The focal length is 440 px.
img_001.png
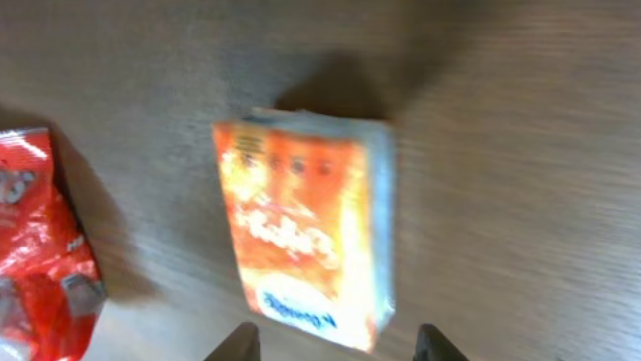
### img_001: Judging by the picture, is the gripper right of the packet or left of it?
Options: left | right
right

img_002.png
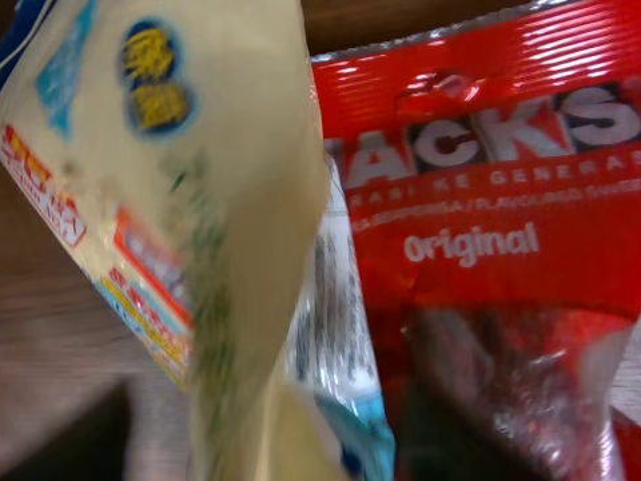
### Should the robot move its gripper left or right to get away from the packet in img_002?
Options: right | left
left

